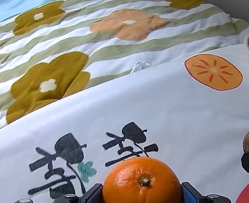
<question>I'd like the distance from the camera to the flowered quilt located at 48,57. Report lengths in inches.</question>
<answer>25.3</answer>
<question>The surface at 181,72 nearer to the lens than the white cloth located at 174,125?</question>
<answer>No.</answer>
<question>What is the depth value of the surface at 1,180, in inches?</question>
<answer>6.9</answer>
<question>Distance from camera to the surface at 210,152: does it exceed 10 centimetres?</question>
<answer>Yes.</answer>
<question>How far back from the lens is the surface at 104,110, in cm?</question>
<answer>23.0</answer>
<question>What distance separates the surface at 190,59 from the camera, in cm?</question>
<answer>29.4</answer>
